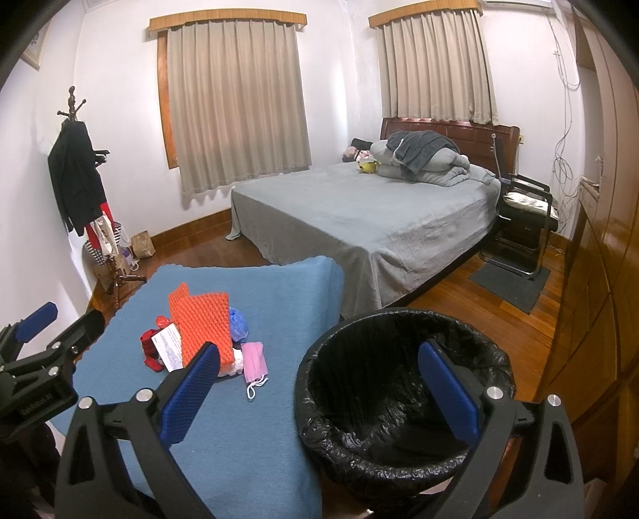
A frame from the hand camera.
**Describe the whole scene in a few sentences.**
This is a bedroom with white walls, a wooden floor and a bed against the far wall, with closed curtains at two windows. In the foreground, a few small items lie in a pile on a blue cloth-covered surface beside a lined bin. Black gripper arms with blue pads reach in from the bottom and left edges.

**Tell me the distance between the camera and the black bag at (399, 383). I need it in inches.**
About 17.9 inches.

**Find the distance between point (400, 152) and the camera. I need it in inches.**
Point (400, 152) sits about 60.4 inches away.

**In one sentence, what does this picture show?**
A bedroom seen from a gripper's camera, with a pile of small items on a blue surface next to an open bin with a black liner.

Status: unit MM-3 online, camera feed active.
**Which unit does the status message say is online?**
MM-3

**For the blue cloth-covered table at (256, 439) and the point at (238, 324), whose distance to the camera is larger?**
My answer is the point at (238, 324).

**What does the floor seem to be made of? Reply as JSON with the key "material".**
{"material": "wood"}

